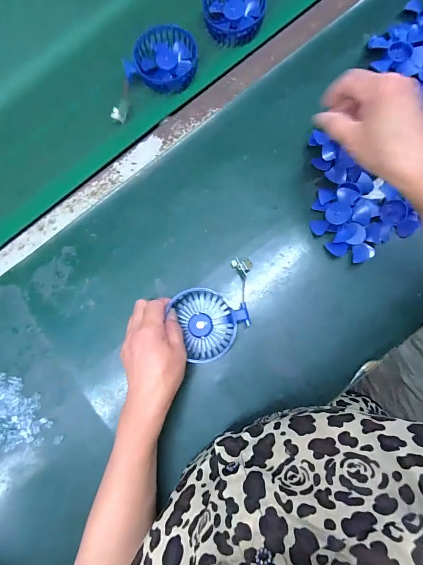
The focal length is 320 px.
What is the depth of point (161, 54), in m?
0.448
